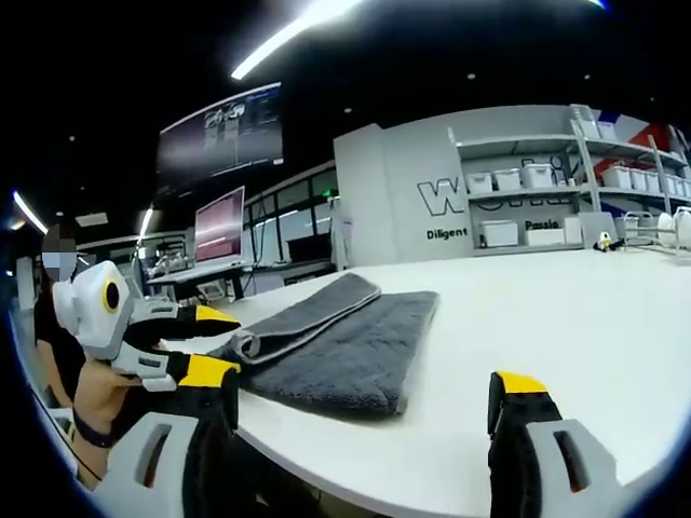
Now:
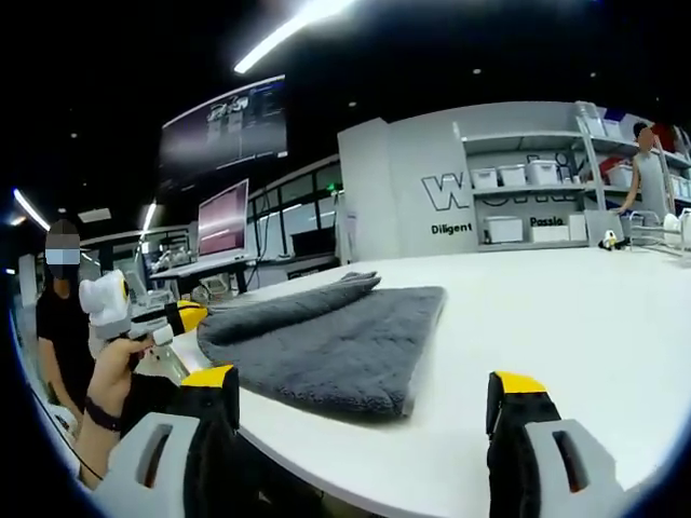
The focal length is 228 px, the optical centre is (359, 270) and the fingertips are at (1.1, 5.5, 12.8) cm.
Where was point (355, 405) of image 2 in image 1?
[352, 402]
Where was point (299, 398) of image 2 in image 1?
[297, 399]
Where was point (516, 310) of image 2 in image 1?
[508, 312]
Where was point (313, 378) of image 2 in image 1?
[311, 378]
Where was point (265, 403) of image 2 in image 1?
[264, 404]
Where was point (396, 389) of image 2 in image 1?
[391, 387]
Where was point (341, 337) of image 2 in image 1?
[337, 340]
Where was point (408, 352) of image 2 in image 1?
[401, 354]
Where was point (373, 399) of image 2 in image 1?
[368, 397]
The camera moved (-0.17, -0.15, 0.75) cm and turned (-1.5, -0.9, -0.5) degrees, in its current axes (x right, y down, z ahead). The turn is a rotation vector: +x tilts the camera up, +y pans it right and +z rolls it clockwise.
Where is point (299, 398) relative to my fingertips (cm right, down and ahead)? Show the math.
Same point in image 1: (297, 399)
Lens distortion: too large to triangulate
Depth ≈ 15.2 cm
Right of the camera ≈ -4.7 cm
Down from the camera ≈ 9.9 cm
From the fingertips = (right, down, depth) − fingertips = (-4.7, 9.9, 15.2) − (1.1, 5.5, 12.8) = (-5.8, 4.4, 2.4) cm
Would closing now pinch that exact spot? no
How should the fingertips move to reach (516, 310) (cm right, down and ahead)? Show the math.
Same point in image 1: (508, 312)
Lens distortion: too large to triangulate
Depth ≈ 27.8 cm
Right of the camera ≈ 23.3 cm
Down from the camera ≈ 5.9 cm
From the fingertips = (right, down, depth) − fingertips = (23.3, 5.9, 27.8) − (1.1, 5.5, 12.8) = (22.2, 0.4, 15.0) cm
Would closing now pinch that exact spot? no
